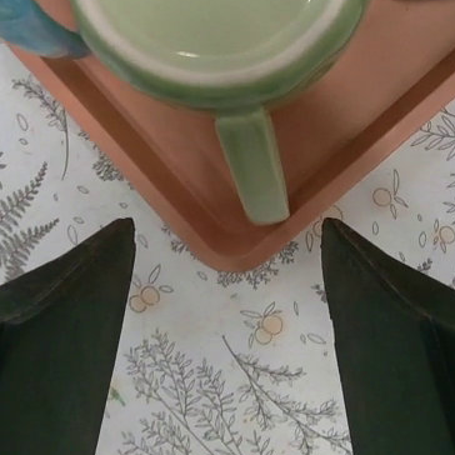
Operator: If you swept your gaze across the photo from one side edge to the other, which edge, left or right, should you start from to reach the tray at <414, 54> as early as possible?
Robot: Right
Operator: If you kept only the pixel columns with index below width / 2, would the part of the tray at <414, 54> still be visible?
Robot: No
